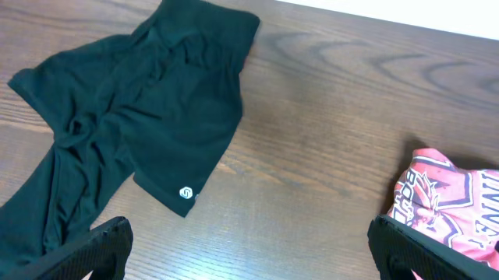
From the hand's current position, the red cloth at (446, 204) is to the right.
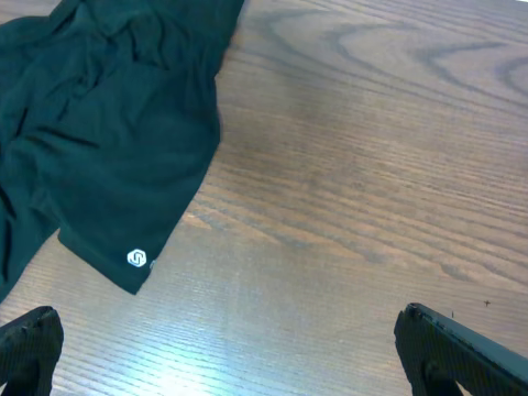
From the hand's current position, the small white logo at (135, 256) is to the left.
